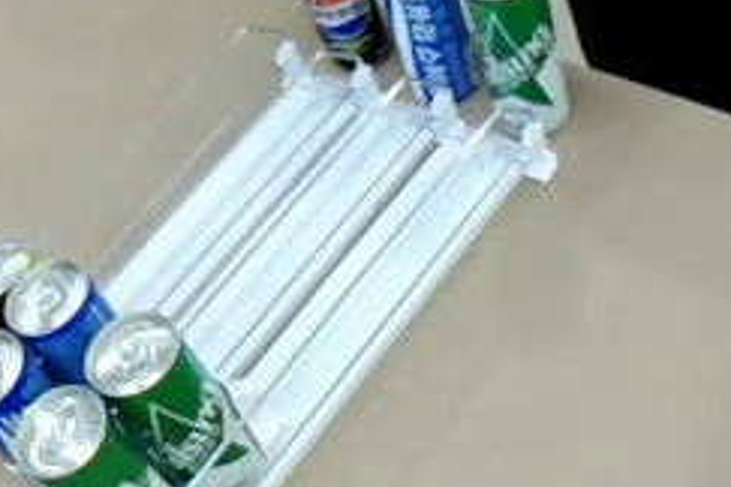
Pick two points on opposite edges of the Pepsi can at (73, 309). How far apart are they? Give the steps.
Physical span ≈ 4.8 cm
Endpoints: (31, 348), (96, 289)
Span in the image = √((96 - 31)² + (348 - 289)²) = 88 px
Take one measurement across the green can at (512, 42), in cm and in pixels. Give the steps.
Physical span ≈ 5.1 cm
Endpoints: (478, 49), (555, 34)
Span in the image = √((555 - 478)² + (49 - 34)²) = 78 px
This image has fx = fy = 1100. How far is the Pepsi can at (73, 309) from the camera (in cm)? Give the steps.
Depth = focal length · physical span / span in the image = 1100 · 4.8 / 88 = 60.0 cm
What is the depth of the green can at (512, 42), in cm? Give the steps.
Depth = focal length · physical span / span in the image = 1100 · 5.1 / 78 = 71.9 cm
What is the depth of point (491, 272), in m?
0.695
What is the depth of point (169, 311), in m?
0.740
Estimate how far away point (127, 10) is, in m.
0.973
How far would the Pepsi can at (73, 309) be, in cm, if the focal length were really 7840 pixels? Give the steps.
Depth = focal length · physical span / span in the image = 7840 · 4.8 / 88 = 427.6 cm
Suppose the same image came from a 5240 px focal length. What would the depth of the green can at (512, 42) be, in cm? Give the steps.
Depth = focal length · physical span / span in the image = 5240 · 5.1 / 78 = 342.6 cm
